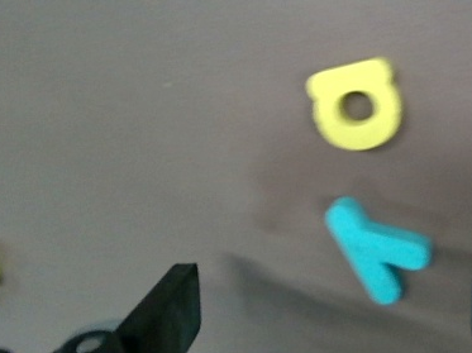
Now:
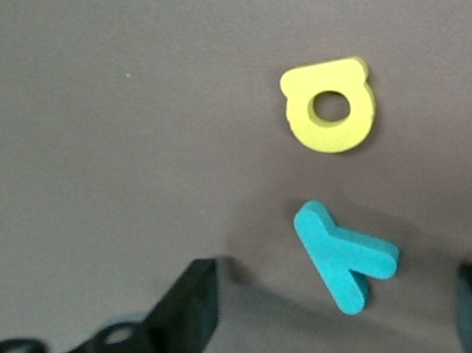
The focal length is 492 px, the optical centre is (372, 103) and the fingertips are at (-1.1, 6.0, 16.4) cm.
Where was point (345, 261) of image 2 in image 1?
[377, 253]
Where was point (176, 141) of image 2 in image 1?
[211, 144]
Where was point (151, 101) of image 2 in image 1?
[187, 109]
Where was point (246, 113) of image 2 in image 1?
[276, 115]
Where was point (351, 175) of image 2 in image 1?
[380, 171]
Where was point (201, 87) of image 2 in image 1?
[234, 93]
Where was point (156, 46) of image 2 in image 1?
[190, 56]
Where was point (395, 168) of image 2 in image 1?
[423, 163]
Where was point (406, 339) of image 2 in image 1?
[441, 328]
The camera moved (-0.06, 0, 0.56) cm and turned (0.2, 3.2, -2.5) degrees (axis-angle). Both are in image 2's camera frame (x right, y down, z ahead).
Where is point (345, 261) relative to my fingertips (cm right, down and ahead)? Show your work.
Match in image 1: (377, 253)
Lens distortion: small
Without the rotation = (377, 253) rotated by (-0.2, -3.2, 2.5) degrees = (343, 255)
Shift in y = 255 - 261 = -6 px, too small to triangulate
Depth ≈ 14.2 cm
Right of the camera = (x - centre x) · depth / focal length = (345 - 372) · 14.2 / 492 = -0.8 cm
Down from the camera = (y - centre y) · depth / focal length = (261 - 103) · 14.2 / 492 = 4.6 cm
Offset = (right, down, depth) - fingertips = (-0.8, 4.6, 14.2) - (-1.1, 6.0, 16.4) = (0.3, -1.4, -2.2) cm
If I closed now, would that point be between the fingertips? maybe
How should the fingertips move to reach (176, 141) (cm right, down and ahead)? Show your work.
Match in image 1: (211, 144)
Lens distortion: small
Without the rotation = (211, 144) rotated by (-0.2, -3.2, 2.5) degrees = (178, 139)
Shift in x = 178 - 176 = 2 px, too small to triangulate
Depth ≈ 15.1 cm
Right of the camera = (x - centre x) · depth / focal length = (176 - 372) · 15.1 / 492 = -6.0 cm
Down from the camera = (y - centre y) · depth / focal length = (141 - 103) · 15.1 / 492 = 1.2 cm
Offset = (right, down, depth) - fingertips = (-6.0, 1.2, 15.1) - (-1.1, 6.0, 16.4) = (-4.9, -4.8, -1.3) cm
If I closed now, would that point be between the fingertips? no
